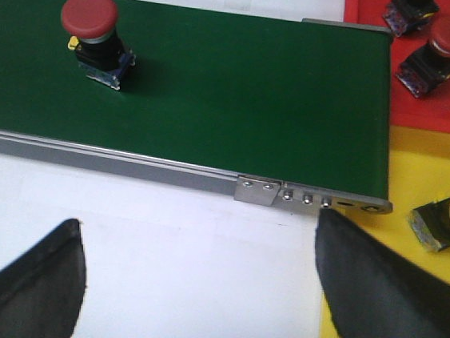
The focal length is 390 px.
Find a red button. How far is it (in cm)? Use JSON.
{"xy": [89, 14], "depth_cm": 27.3}
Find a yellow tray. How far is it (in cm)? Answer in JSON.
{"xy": [420, 153], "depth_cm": 36.3}
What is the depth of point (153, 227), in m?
0.354
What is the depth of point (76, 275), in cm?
10.6
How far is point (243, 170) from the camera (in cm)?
29.8
